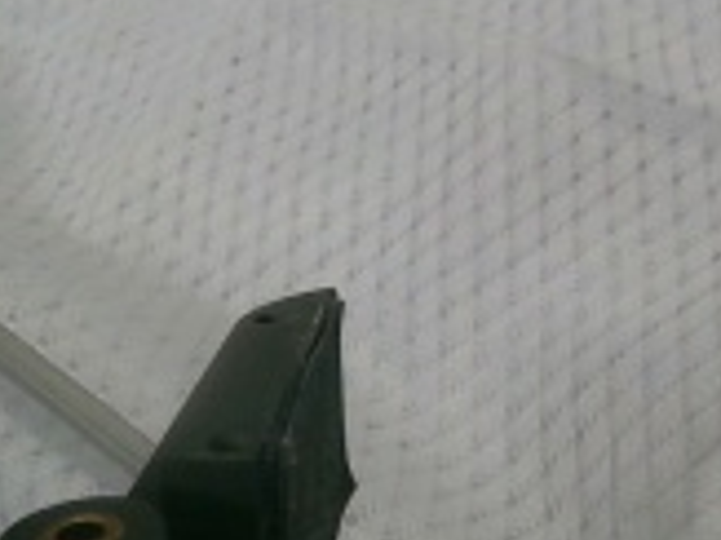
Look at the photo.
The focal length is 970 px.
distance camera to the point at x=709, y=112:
17.3 centimeters
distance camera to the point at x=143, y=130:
21.4 centimeters
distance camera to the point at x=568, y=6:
19.8 centimeters
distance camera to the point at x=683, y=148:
17.1 centimeters
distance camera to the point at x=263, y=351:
9.3 centimeters
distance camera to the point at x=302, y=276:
18.3 centimeters
